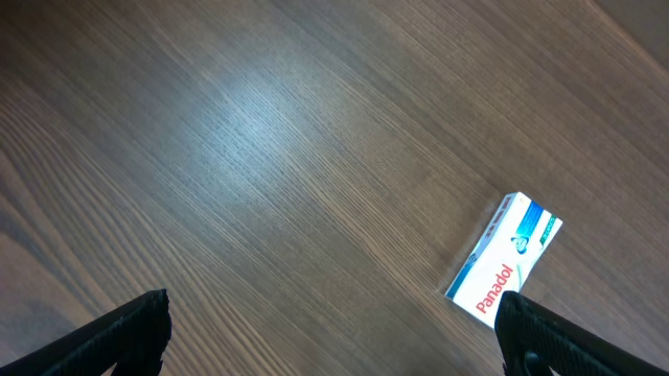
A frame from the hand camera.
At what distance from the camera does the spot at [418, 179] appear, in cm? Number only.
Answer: 33.7
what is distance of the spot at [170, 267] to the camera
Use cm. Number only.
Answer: 30.7
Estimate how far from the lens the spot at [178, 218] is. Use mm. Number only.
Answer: 313
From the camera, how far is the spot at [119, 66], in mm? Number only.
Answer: 330
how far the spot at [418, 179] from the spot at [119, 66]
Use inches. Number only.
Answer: 12.4
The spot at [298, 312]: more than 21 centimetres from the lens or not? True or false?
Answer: true
